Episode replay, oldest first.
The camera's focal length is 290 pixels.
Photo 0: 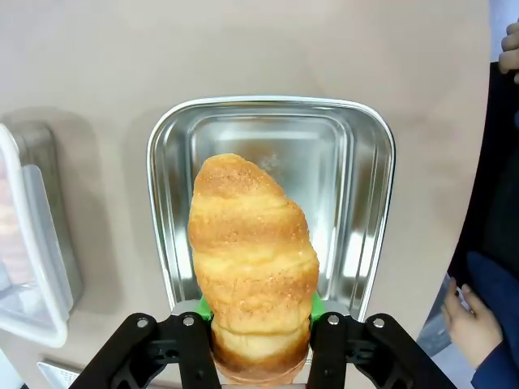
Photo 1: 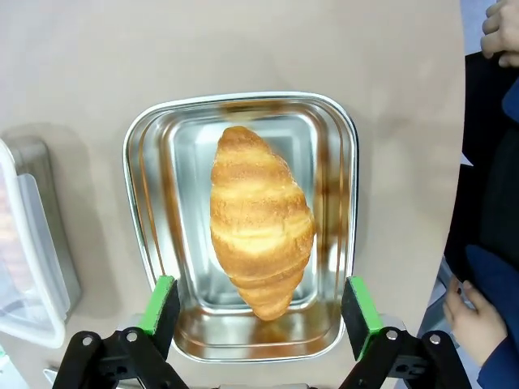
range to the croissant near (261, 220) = 17cm
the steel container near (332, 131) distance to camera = 17cm
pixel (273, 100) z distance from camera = 15cm
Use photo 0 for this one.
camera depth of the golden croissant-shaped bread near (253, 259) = 10cm
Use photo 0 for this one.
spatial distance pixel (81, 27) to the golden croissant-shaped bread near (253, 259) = 20cm
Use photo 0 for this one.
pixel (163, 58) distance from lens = 17cm
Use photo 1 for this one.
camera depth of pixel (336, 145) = 17cm
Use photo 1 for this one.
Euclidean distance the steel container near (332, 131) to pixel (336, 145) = 1cm
